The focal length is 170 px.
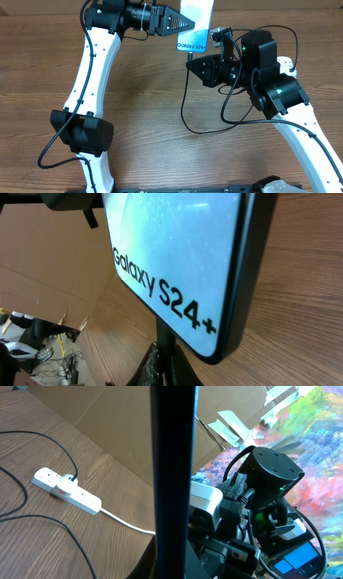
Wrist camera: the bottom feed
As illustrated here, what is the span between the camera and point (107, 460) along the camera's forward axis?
2.741 feet

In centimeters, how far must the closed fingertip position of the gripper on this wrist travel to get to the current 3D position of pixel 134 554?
56.7

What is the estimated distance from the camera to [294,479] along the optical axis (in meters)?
0.186

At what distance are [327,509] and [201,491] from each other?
157.9 cm

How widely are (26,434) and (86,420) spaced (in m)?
0.266

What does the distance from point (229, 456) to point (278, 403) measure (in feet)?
1.079

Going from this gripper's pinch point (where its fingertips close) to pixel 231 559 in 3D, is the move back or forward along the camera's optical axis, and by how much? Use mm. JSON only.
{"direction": "forward", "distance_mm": 88}

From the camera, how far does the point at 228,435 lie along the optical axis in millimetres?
868

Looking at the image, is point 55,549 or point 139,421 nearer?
point 55,549

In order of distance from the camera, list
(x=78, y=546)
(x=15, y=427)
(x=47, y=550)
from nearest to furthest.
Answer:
(x=47, y=550) → (x=78, y=546) → (x=15, y=427)

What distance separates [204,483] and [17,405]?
0.907m

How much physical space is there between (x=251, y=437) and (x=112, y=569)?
0.855m

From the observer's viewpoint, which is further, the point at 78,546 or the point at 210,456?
the point at 210,456

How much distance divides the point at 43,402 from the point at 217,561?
0.918m

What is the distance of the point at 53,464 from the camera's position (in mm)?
574

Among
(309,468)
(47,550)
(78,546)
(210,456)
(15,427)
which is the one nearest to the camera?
(47,550)

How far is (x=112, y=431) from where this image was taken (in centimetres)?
81.6

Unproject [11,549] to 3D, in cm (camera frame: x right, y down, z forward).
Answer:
(-33.5, 13.8, 35.9)

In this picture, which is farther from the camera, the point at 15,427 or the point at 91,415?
the point at 91,415

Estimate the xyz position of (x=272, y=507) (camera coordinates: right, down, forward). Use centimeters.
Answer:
(14.6, 3.6, 25.1)

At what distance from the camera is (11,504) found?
1.346ft

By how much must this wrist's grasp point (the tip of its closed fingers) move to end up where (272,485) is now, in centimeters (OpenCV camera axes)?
(11.1, -3.0, 9.5)

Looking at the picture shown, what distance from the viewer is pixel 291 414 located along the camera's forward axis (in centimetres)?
84.9

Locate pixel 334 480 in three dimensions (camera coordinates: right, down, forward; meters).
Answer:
(1.042, -0.018, 1.103)

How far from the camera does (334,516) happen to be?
130.8 cm

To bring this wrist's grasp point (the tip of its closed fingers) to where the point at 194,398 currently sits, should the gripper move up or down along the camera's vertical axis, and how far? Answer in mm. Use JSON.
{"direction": "up", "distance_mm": 54}

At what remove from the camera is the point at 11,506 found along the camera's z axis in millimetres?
407
